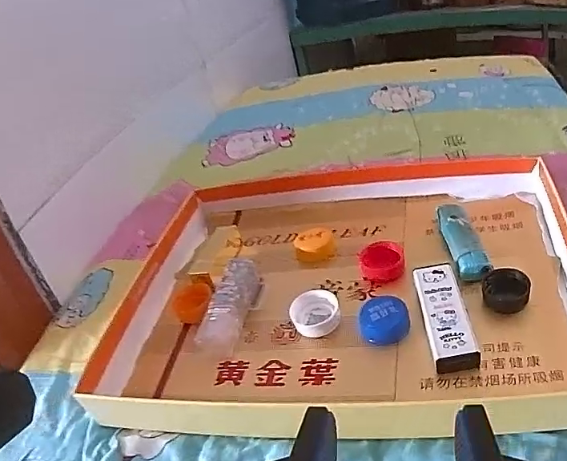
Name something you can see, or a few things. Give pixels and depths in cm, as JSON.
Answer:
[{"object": "white tiled wall", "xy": [85, 14], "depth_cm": 47.7}, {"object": "shallow orange-rimmed tray", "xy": [165, 415], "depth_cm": 25.2}]

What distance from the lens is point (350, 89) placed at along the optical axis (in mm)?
690

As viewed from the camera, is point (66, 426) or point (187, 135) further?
point (187, 135)

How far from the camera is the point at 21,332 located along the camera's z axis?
1.256 ft

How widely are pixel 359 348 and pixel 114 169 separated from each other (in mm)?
371

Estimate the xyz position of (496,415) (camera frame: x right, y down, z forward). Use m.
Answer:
(0.095, 0.084, 0.197)

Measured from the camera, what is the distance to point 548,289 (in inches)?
10.75

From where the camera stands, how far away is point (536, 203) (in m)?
0.34

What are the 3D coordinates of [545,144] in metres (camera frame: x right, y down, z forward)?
(0.254, -0.092, 0.433)

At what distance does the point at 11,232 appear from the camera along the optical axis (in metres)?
0.38

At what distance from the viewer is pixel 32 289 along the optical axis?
0.40 meters

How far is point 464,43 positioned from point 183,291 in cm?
176.6

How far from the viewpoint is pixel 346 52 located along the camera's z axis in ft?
5.86

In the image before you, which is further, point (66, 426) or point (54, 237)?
point (54, 237)

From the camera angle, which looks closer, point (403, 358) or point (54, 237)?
point (403, 358)

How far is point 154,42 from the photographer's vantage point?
61.4 cm

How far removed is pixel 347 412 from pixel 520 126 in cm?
39.8

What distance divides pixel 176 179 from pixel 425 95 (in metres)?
0.33
